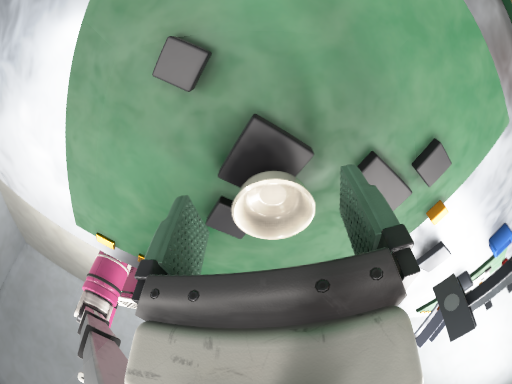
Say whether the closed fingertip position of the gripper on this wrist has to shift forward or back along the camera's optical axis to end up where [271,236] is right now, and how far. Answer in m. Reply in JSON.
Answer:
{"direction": "forward", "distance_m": 0.031}

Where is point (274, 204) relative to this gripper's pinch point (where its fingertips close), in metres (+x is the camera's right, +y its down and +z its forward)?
(0.008, 0.003, 0.037)

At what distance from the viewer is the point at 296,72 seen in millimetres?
123

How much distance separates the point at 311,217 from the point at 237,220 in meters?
0.05

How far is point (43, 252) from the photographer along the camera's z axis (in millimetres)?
2434

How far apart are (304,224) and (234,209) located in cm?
5.4

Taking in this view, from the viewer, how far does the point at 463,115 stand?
4.75 inches

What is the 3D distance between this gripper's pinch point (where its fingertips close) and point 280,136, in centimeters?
4.9

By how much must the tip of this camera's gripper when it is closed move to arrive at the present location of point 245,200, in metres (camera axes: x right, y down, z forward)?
(-0.015, -0.001, 0.028)

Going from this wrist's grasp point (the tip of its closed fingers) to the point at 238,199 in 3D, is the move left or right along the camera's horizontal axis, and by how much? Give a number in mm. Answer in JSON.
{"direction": "left", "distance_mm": 19}

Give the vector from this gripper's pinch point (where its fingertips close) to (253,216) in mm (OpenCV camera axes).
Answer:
(-9, 12, 36)

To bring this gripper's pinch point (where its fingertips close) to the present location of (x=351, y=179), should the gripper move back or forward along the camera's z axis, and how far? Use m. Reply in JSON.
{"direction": "back", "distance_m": 0.031}

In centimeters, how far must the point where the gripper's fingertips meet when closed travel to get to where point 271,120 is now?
6.3

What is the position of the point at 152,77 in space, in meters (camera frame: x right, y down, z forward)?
(-0.077, -0.085, 0.123)

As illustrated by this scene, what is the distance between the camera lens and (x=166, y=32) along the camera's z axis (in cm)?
10.3

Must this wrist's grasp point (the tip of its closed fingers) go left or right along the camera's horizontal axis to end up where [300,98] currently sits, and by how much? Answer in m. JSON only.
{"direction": "right", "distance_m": 0.025}

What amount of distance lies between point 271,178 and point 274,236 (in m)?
0.06

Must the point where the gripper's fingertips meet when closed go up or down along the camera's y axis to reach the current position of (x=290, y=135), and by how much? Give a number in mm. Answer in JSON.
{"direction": "up", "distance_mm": 50}

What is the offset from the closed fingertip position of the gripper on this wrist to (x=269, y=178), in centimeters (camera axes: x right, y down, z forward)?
(0.1, -1.6, -0.3)

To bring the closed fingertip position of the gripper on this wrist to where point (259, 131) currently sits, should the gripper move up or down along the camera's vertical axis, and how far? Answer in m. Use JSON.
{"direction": "up", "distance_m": 0.050}
